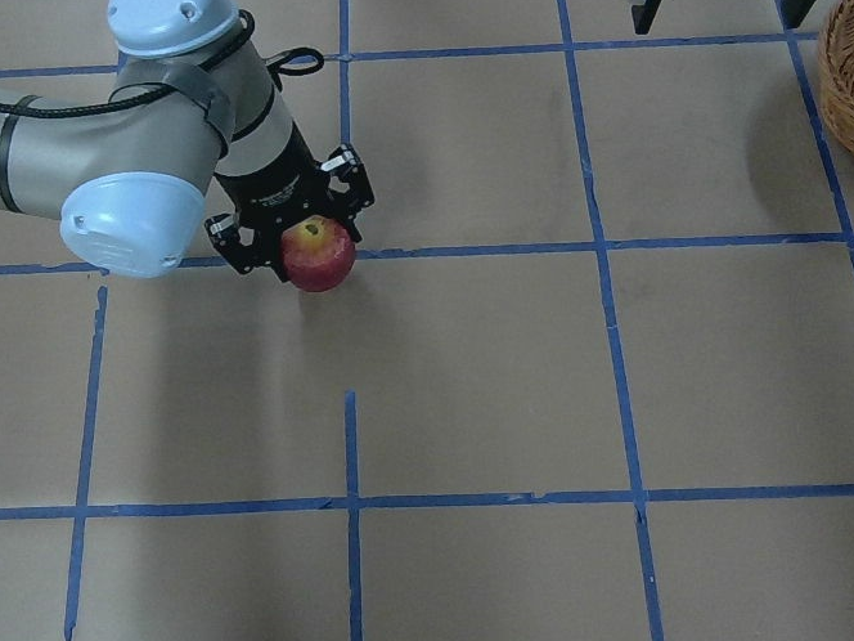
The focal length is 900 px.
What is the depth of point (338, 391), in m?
0.828
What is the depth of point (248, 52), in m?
0.588
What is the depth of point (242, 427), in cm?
81.9
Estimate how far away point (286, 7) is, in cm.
101.8
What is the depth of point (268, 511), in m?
0.785
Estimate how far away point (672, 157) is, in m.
0.908
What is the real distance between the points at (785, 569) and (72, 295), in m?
0.682
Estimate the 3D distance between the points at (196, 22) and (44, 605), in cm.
51.5
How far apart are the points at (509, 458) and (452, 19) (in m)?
0.486
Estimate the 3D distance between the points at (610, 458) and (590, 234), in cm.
21.9
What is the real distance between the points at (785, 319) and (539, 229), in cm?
23.7
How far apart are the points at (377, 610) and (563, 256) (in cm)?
37.1
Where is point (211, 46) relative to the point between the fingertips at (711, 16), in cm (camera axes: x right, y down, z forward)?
-31.4, 2.2, -1.0
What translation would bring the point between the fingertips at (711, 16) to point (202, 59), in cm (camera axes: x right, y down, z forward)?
-31.9, 3.1, -1.4
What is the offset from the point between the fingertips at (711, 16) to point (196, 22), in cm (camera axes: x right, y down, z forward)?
-32.2, 1.0, -2.3
